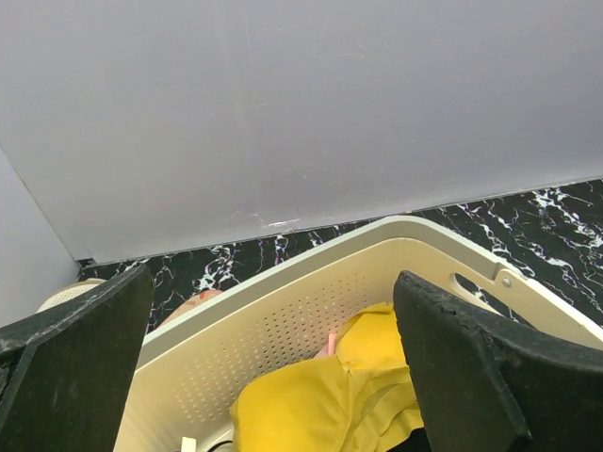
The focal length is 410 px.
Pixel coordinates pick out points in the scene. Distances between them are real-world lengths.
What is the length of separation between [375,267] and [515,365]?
0.386 metres

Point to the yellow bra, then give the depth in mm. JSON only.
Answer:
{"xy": [327, 395], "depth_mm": 353}

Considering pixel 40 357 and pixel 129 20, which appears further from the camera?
pixel 129 20

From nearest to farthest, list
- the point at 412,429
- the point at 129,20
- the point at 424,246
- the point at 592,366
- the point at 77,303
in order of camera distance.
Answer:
the point at 592,366
the point at 77,303
the point at 412,429
the point at 424,246
the point at 129,20

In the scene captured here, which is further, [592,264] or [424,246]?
[592,264]

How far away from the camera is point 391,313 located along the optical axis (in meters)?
0.444

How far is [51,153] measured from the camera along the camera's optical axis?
2.066 ft

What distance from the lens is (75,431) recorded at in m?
0.092

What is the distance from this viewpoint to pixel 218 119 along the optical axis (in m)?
0.635

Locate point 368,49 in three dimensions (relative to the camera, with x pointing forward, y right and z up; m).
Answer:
(0.604, 0.098, 0.259)

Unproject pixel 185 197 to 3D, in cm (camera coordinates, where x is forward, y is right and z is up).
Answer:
(71.0, -20.6, 5.1)

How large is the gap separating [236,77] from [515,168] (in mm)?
523

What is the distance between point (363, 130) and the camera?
0.679 meters

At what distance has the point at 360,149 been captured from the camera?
699 mm

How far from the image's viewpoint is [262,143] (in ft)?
2.198

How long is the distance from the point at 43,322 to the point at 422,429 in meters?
0.322

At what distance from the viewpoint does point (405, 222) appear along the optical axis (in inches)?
17.22

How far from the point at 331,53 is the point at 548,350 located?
59.2 cm
